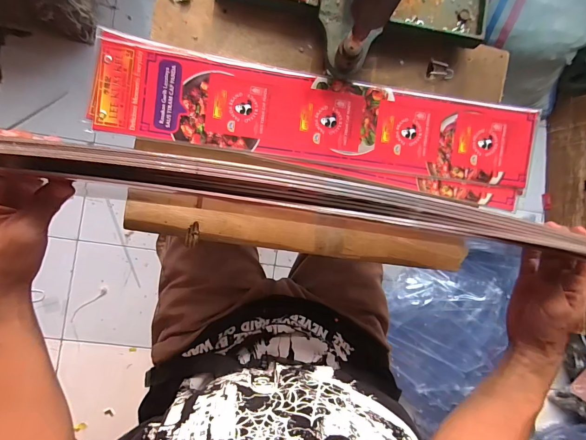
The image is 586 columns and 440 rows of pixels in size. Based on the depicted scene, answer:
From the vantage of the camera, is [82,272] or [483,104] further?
[82,272]

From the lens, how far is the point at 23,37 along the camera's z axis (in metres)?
1.099

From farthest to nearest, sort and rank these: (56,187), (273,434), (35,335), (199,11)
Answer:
(199,11) > (35,335) > (56,187) > (273,434)

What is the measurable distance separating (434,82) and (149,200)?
1.325 ft

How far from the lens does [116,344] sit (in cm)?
109.2

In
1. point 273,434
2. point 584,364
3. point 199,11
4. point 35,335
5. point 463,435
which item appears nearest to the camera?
point 273,434

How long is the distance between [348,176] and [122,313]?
97.6 cm

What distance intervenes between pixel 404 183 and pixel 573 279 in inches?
8.35

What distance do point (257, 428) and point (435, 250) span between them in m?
0.336

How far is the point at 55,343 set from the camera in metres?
1.025

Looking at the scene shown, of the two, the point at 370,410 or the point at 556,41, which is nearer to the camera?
the point at 370,410

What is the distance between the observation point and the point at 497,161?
452mm

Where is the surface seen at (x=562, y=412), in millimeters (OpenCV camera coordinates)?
(971, 691, 1204)

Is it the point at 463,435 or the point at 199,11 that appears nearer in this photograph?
the point at 463,435

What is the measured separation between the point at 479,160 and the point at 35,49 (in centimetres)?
137.2

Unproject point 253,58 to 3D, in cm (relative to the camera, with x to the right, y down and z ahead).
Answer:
(-5.0, -20.4, 42.3)

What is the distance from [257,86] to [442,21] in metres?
0.261

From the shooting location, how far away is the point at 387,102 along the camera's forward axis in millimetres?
434

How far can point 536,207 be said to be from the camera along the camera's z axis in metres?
1.271

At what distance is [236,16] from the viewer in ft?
1.384

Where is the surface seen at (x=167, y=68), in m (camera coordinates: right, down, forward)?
(-0.149, -0.181, 0.399)

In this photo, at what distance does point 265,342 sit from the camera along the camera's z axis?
426mm

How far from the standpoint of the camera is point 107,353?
1.085 meters
